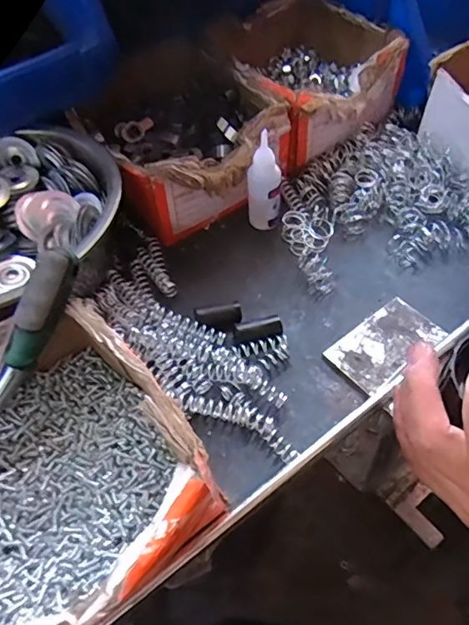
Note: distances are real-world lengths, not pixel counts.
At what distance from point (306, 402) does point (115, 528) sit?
0.135 m

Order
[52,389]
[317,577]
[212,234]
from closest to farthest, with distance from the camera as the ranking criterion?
[52,389] < [212,234] < [317,577]

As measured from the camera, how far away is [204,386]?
30.5cm

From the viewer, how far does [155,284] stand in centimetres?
36.3

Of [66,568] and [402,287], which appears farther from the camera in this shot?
[402,287]

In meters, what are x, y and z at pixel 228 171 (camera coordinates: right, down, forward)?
(-0.005, -0.105, 0.363)

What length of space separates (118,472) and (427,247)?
272 mm

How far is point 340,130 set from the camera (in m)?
0.418

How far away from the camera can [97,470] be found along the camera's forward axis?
0.279m

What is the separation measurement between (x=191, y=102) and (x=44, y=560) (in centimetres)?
37.7

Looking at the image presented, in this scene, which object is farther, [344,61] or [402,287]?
[344,61]

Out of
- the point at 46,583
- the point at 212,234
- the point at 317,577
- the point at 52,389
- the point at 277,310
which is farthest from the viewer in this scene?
the point at 317,577

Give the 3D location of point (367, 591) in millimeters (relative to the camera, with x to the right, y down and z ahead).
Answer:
(206, 432, 754)

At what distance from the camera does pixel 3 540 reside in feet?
0.831

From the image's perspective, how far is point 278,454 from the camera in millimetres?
289

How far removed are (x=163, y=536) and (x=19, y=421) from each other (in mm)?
134

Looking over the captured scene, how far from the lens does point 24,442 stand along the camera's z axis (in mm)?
284

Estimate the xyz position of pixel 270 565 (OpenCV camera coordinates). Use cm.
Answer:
(5.7, 39.5, 76.0)

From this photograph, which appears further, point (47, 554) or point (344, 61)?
point (344, 61)

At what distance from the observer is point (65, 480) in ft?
0.916

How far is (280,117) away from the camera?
36.7 cm

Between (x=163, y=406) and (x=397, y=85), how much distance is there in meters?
0.361

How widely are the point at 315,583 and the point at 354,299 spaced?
1.922 feet
